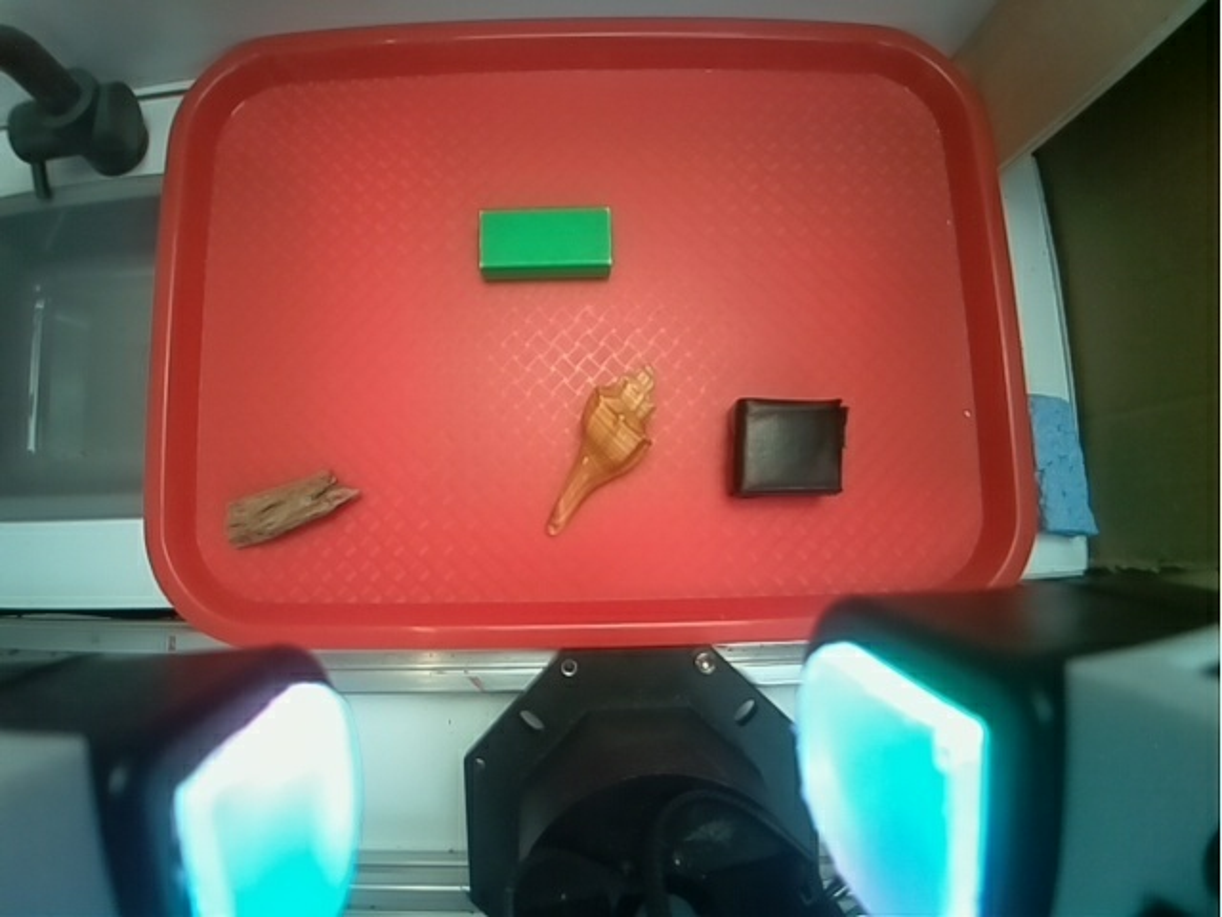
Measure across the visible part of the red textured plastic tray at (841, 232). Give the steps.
Real span ≈ 40.9 cm
Opposite edges: (153, 335), (1018, 335)
Span in the image = 1018 − 153 = 865 px
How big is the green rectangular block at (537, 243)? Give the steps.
Real span ≈ 6.1 cm
Opposite edges: (479, 245), (611, 242)
Span in the image = √((611 − 479)² + (245 − 242)²) = 132 px
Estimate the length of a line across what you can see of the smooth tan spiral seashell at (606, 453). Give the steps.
Real span ≈ 2.7 cm
Opposite edges: (580, 445), (638, 463)
Span in the image = √((638 − 580)² + (463 − 445)²) = 61 px
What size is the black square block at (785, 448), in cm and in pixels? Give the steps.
Real span ≈ 5.0 cm
Opposite edges: (734, 447), (843, 450)
Span in the image = √((843 − 734)² + (450 − 447)²) = 109 px
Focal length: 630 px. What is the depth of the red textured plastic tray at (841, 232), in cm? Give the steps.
Distance = focal length × real span / span in the image = 630 × 40.9 / 865 = 29.8 cm
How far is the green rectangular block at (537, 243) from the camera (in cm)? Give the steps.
Distance = focal length × real span / span in the image = 630 × 6.1 / 132 = 29.1 cm
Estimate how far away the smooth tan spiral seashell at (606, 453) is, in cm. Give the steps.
Distance = focal length × real span / span in the image = 630 × 2.7 / 61 = 27.9 cm
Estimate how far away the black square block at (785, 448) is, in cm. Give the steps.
Distance = focal length × real span / span in the image = 630 × 5.0 / 109 = 28.9 cm
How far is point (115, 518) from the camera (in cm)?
29.7
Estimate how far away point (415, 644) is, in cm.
27.8
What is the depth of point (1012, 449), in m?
0.282
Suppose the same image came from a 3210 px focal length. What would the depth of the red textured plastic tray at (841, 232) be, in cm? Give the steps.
Distance = focal length × real span / span in the image = 3210 × 40.9 / 865 = 151.8 cm
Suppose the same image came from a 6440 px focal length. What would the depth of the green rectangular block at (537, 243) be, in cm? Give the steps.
Distance = focal length × real span / span in the image = 6440 × 6.1 / 132 = 297.6 cm
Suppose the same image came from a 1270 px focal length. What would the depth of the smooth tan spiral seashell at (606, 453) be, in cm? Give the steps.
Distance = focal length × real span / span in the image = 1270 × 2.7 / 61 = 56.2 cm
